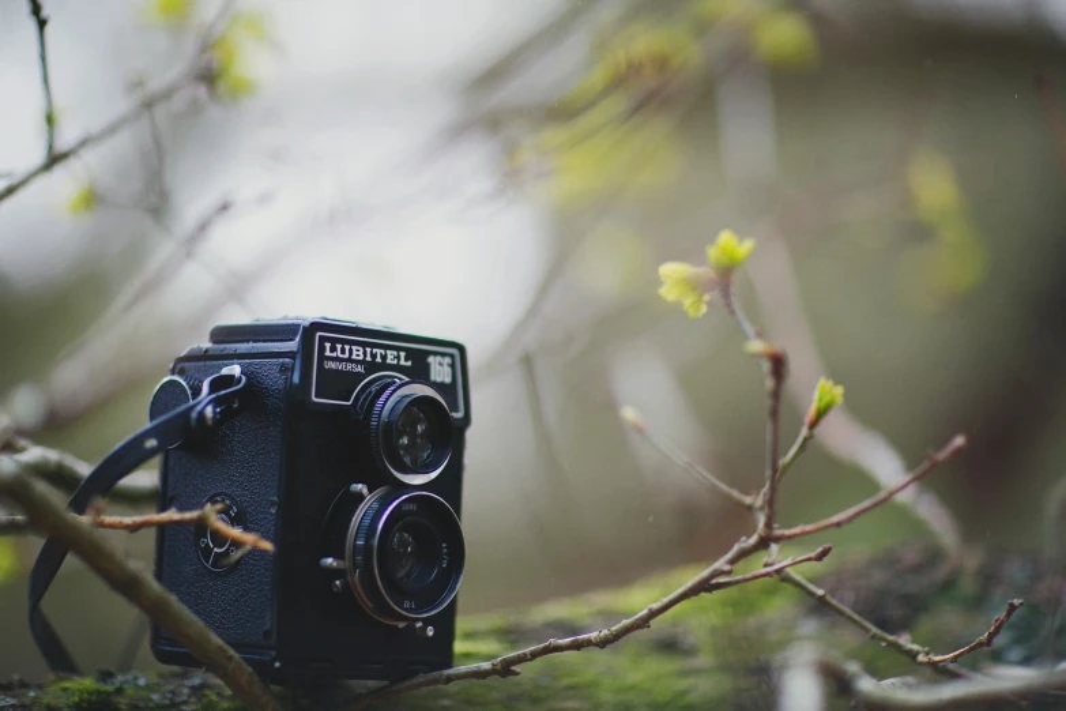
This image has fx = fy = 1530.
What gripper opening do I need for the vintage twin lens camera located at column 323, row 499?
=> 10.2 centimeters
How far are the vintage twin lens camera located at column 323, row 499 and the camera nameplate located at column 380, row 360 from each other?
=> 5.7 centimeters
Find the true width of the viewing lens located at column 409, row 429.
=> 3.7 centimeters
